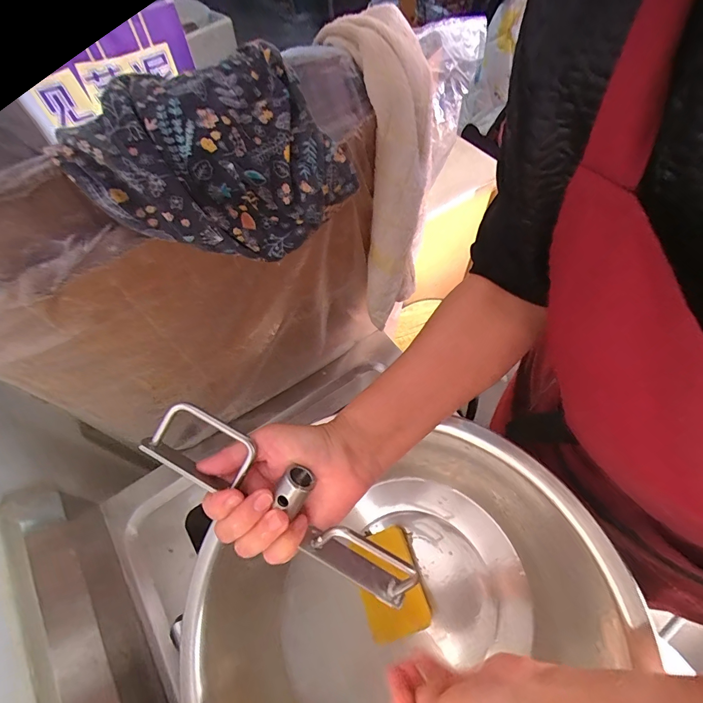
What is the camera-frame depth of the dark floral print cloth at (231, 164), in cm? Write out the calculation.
Edges: (52, 150), (347, 150)
Physical size across the line of sight: about 21.3 cm
Size in pixels = 347 - 52 = 295 px
Focal length: about 380 px
Depth = focal length * physical size / size in pixels = 380 * 21.3 / 295 = 27.4 cm
